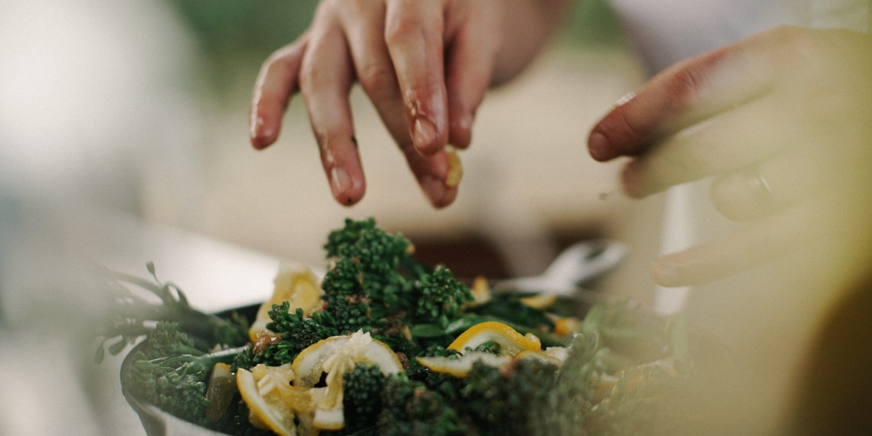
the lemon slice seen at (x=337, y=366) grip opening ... 5.2 centimetres
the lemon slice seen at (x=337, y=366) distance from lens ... 32.6 centimetres
